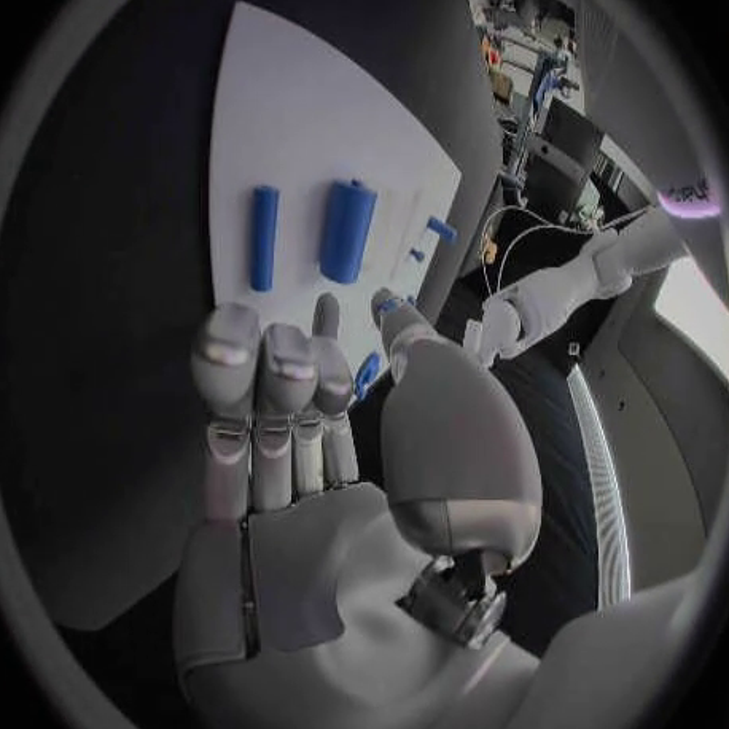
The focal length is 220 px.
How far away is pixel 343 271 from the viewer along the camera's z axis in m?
0.15

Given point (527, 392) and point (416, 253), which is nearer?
point (416, 253)

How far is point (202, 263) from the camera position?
97mm

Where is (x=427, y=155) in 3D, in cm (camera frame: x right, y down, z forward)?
(7.3, -19.1, 19.6)

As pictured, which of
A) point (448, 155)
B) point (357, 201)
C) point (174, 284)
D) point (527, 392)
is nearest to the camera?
point (174, 284)

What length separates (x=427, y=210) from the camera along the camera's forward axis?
10.53 inches

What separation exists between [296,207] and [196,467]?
210mm

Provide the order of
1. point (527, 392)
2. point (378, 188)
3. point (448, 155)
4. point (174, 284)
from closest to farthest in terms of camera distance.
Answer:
point (174, 284)
point (378, 188)
point (448, 155)
point (527, 392)

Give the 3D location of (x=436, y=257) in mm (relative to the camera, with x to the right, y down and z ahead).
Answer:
(158, -186, 430)

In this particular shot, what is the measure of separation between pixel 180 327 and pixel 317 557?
12.7cm

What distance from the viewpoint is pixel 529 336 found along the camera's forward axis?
14.28 inches

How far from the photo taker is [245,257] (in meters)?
0.12

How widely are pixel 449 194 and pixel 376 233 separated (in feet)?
0.65

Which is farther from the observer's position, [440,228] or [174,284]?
[440,228]

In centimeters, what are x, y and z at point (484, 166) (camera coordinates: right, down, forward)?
(28.5, -37.1, 37.8)

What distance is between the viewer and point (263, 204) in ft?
0.30

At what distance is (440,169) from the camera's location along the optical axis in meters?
0.23

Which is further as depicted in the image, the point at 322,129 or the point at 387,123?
the point at 387,123

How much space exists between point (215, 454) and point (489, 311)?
439mm

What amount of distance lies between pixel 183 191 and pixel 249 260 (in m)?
0.05

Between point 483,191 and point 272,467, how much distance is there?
67.6 cm

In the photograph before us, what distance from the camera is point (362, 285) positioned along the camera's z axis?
9.32 inches

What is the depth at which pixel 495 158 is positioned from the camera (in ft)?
1.36
